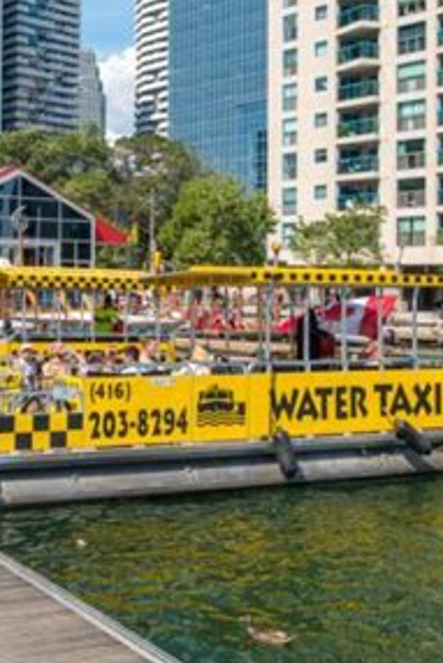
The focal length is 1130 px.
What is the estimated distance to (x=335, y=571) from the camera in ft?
49.0

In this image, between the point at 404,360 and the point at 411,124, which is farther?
the point at 411,124

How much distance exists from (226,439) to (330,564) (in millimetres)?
4400

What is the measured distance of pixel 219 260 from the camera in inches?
2998

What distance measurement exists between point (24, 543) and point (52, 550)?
51cm

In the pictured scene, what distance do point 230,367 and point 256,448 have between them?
305 cm

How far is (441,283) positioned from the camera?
71.8 feet

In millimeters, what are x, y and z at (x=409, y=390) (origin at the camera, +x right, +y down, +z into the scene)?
(3348, 995, 21429)

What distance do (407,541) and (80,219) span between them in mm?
41953

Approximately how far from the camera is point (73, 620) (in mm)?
9854

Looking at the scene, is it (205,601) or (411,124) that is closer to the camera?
(205,601)

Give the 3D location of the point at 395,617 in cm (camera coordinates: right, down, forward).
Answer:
(182, 300, 1312)

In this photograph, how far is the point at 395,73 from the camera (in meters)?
78.8

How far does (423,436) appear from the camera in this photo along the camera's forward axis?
21.0 metres

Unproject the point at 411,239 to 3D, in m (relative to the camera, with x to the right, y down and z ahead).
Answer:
(12.78, -6.34, 78.55)

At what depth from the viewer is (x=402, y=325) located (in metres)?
57.9

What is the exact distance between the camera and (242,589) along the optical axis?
45.8 ft

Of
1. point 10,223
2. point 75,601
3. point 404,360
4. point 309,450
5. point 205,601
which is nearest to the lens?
point 75,601

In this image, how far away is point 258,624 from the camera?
12671 mm

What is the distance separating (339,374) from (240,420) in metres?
2.25

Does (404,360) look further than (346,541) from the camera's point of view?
Yes

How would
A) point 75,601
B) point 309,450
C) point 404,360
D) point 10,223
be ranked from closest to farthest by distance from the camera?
1. point 75,601
2. point 309,450
3. point 404,360
4. point 10,223

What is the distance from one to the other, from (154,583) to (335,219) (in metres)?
60.6
